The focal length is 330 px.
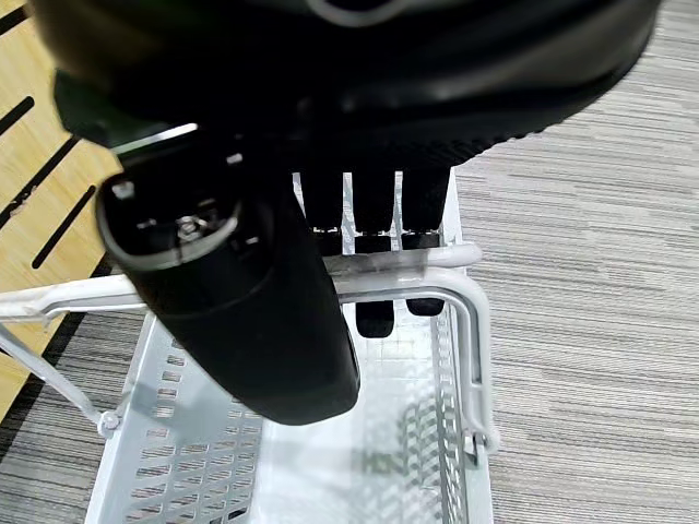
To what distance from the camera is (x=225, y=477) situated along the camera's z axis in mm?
315

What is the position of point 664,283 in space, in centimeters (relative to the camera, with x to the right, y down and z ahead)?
(74.0, 2.5, 76.5)

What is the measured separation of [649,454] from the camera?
1.826 feet

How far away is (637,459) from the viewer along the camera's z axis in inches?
21.78

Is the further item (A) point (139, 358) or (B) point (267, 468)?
(B) point (267, 468)

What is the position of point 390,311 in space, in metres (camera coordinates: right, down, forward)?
(0.018, 0.017, 0.144)

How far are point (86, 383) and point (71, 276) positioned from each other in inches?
8.07

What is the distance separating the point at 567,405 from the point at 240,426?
1.922 ft

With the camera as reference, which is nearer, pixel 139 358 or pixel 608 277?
pixel 139 358

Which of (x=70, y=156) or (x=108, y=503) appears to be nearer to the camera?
(x=108, y=503)

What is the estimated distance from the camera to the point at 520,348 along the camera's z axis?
26.51 inches

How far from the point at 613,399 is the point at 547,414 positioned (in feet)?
0.445

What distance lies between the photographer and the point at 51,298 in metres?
0.150

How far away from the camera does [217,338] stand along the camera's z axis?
6.1cm

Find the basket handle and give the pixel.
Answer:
(438,260)

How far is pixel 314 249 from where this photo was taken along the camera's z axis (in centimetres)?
6.8

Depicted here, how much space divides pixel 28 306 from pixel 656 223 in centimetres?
122.6

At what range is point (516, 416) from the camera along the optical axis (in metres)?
0.598
